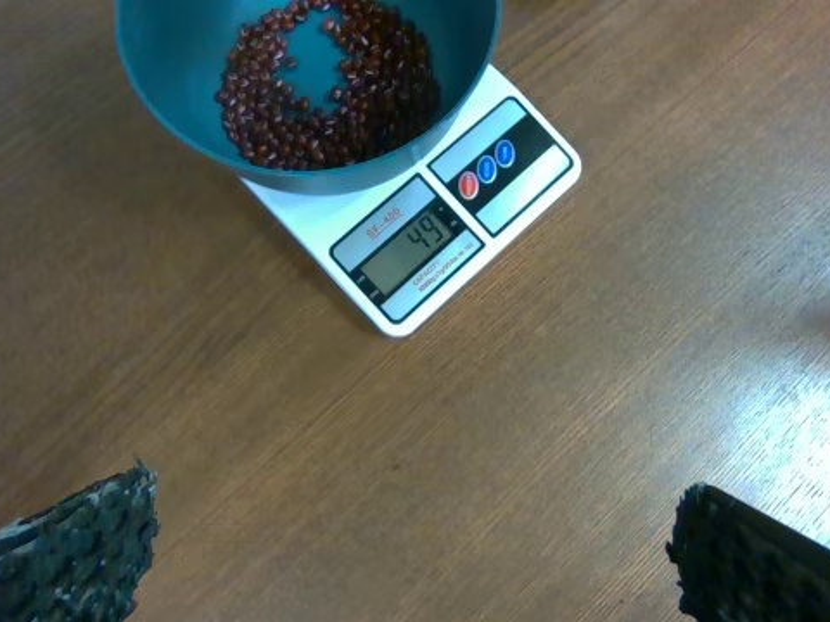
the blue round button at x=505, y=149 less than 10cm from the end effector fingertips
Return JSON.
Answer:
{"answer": false}
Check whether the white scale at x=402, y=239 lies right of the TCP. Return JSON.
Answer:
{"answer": false}
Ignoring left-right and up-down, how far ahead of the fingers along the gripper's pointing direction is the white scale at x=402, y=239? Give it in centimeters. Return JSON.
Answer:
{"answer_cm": 22.6}
